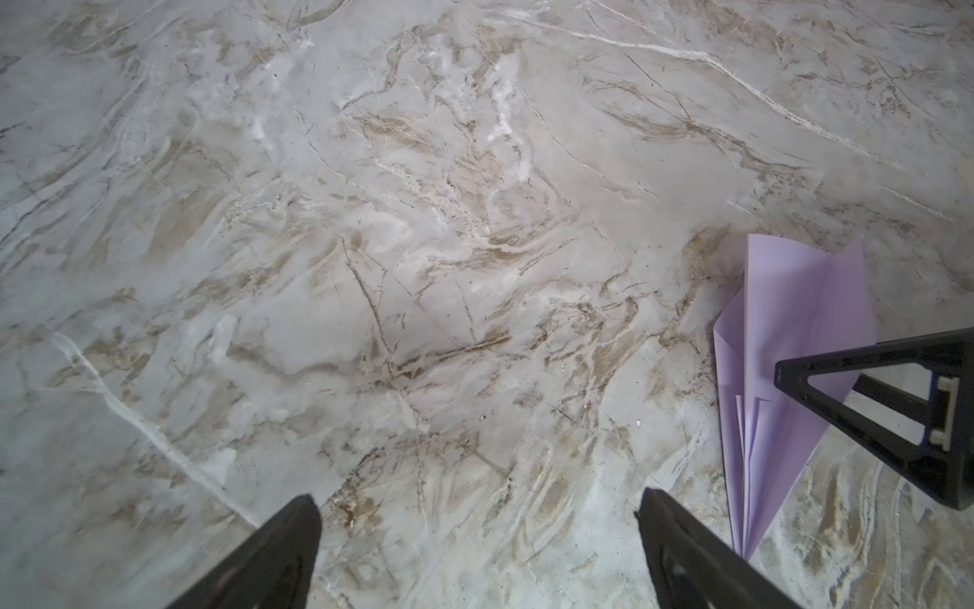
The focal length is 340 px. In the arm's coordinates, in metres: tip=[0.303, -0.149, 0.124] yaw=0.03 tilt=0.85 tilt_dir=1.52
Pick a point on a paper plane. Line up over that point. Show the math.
Paper plane: pixel (800, 338)
Going straight down, the gripper lands at: (459, 491)
Error right in the image ≈ 0.224 m
Error up in the image ≈ 0.085 m
Image right, in the arm's axes = (cos(yaw), sin(yaw)) = (cos(0.03), sin(0.03)) = (1.000, 0.030)
Image up, in the arm's axes = (-sin(yaw), cos(yaw)) = (-0.030, 1.000)
Move = error right × image right + error up × image up = 0.224 × (1.000, 0.030) + 0.085 × (-0.030, 1.000) = (0.221, 0.092) m
New position = tip + move = (0.303, -0.149) + (0.221, 0.092) = (0.524, -0.057) m
Length of the move = √(0.221² + 0.092²) = 0.239 m
Lined up already (within 0.02 m)? 0.239 ≥ 0.02, so no
